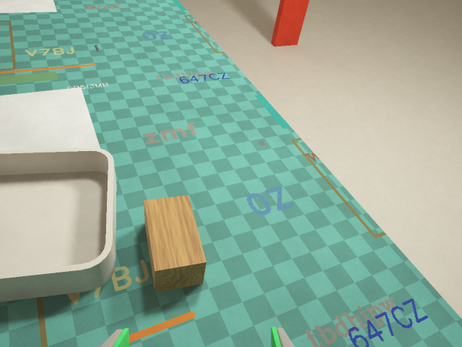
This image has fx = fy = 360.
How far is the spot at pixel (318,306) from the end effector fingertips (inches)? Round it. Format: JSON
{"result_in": 5}
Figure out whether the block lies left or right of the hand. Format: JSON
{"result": "left"}
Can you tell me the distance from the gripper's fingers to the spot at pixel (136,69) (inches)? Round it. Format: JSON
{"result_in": 13}
